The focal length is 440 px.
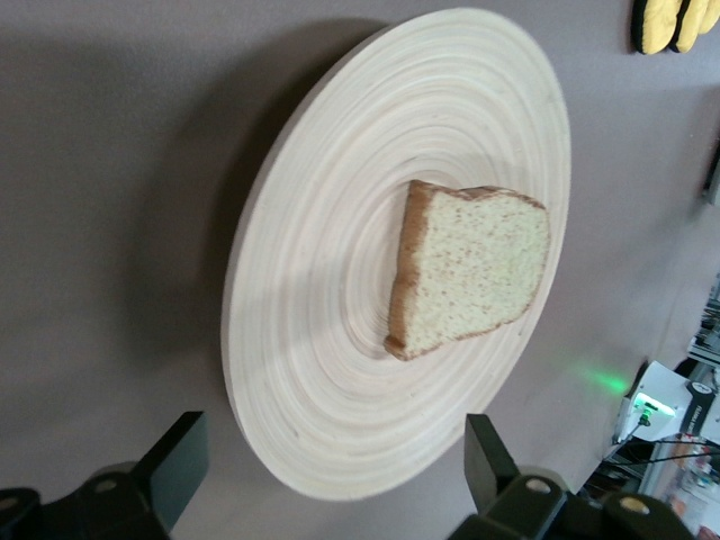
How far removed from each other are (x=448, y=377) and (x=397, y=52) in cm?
24.6

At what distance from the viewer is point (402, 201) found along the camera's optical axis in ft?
0.886

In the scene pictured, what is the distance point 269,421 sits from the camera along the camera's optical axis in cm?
22.3

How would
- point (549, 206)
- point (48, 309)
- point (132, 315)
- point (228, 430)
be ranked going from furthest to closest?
point (549, 206)
point (228, 430)
point (132, 315)
point (48, 309)

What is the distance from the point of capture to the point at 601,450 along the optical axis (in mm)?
1060

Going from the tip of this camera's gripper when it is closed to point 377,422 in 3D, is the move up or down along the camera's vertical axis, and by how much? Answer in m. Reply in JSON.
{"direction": "down", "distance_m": 0.042}

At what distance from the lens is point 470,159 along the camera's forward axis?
0.965ft

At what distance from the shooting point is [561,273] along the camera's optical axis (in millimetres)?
520

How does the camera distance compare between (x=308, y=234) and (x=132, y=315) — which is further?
(x=308, y=234)

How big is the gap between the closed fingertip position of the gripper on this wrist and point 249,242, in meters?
0.086

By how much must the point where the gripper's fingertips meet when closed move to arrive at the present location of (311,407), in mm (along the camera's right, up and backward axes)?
(-20, -15, -89)

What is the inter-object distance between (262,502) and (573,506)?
239 mm

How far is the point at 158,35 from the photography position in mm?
165

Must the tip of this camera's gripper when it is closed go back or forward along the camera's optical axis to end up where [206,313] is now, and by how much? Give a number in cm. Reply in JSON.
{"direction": "forward", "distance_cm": 5.3}

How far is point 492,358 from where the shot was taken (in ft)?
1.261

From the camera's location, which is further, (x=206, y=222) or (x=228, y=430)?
(x=228, y=430)

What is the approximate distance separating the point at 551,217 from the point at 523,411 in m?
0.306

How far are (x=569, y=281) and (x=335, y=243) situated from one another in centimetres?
41.4

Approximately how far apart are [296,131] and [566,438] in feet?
2.620

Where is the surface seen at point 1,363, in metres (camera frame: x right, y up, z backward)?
(-0.136, -0.033, -0.162)

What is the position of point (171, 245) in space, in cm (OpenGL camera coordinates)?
(-8.6, 1.3, -19.4)

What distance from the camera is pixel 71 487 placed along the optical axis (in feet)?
0.639

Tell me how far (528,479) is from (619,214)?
0.598 meters

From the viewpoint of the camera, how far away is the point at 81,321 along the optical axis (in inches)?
6.96

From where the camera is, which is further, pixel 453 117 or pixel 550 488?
pixel 453 117

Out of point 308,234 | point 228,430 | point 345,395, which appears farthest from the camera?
point 345,395

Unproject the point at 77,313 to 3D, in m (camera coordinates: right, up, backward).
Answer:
(-0.116, -0.016, -0.175)
